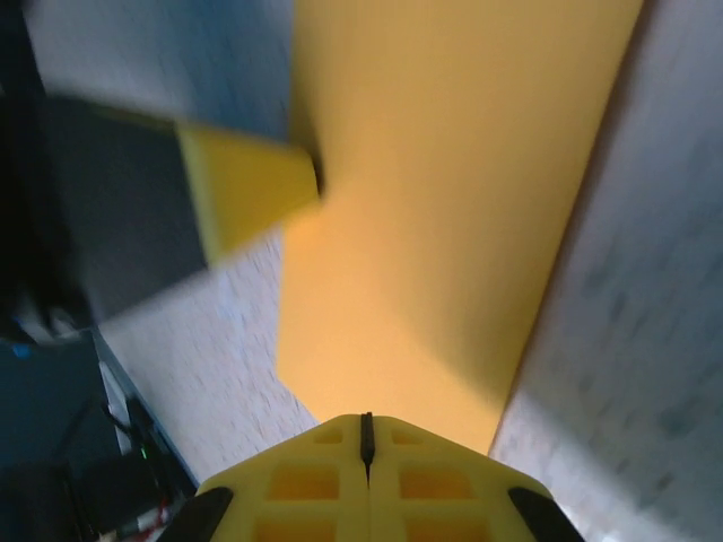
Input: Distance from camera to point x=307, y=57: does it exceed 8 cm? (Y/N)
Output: Y
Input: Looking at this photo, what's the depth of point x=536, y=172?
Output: 3.2 in
